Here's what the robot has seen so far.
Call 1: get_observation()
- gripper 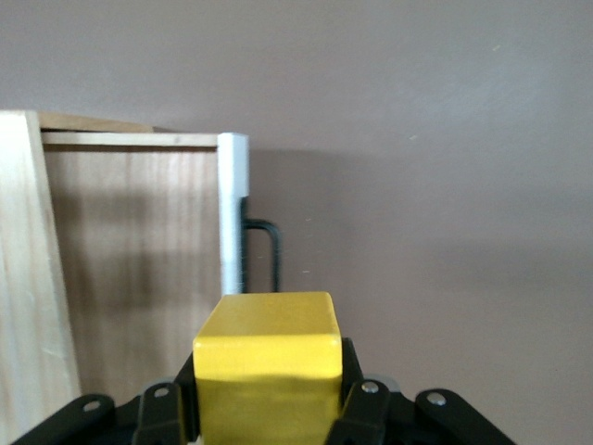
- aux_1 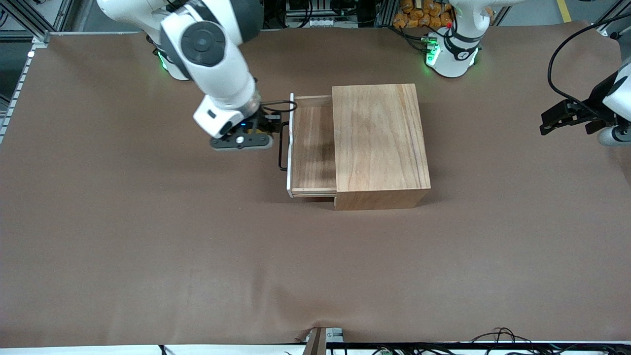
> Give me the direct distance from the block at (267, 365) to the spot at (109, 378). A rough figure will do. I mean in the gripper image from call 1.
12 inches
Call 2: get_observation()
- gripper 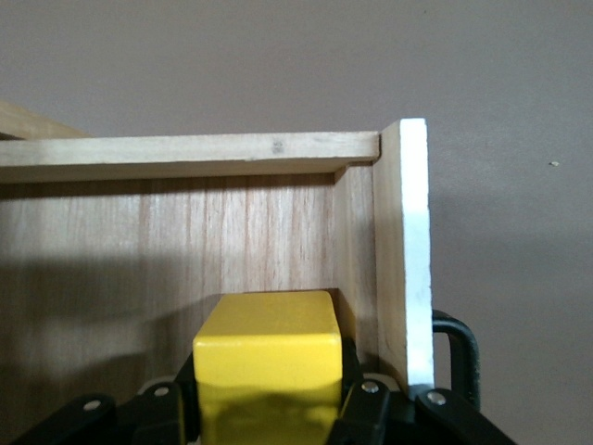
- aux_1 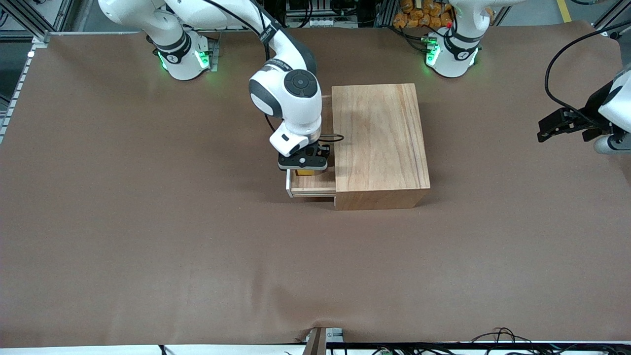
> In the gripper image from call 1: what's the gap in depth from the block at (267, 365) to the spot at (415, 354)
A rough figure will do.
15 inches
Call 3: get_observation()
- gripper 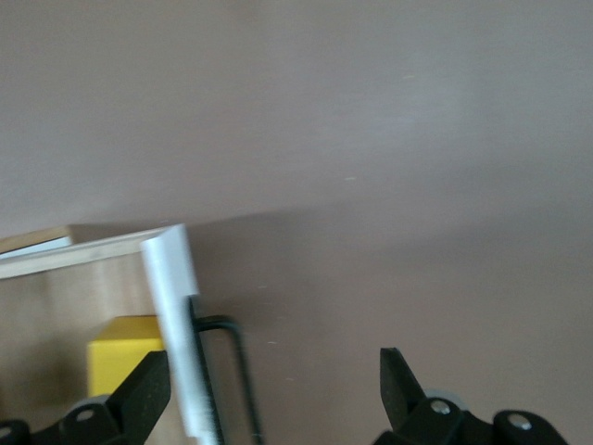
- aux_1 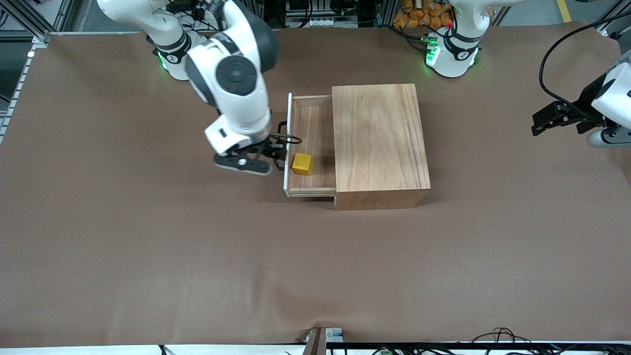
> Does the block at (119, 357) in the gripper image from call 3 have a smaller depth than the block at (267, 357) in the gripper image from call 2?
no
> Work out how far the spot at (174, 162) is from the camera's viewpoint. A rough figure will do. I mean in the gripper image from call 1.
13 inches
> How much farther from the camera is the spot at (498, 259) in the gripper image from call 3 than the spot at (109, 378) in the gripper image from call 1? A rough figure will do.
4 inches
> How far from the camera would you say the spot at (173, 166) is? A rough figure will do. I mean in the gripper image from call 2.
5 inches
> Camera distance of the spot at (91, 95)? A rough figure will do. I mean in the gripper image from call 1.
18 inches
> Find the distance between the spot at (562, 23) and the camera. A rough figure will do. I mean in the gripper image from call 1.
16 inches
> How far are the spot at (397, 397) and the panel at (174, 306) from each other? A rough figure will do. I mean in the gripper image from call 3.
7 inches
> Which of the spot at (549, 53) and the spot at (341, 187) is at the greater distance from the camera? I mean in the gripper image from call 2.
the spot at (549, 53)
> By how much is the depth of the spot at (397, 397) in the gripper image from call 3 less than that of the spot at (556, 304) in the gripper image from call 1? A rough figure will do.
13 inches
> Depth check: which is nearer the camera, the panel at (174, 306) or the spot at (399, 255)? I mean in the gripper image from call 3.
the panel at (174, 306)
